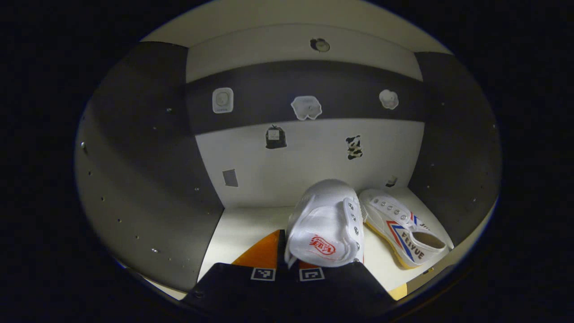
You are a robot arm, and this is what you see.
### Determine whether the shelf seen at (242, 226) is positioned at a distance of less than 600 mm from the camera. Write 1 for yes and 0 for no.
1

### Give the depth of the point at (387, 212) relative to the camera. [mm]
184 mm

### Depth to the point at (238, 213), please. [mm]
292 mm

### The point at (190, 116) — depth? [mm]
198 mm

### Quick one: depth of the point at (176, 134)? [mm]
165 mm

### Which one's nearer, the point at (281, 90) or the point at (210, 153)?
The point at (281, 90)

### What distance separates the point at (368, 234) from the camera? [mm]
201 mm

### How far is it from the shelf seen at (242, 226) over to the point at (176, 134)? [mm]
229 mm

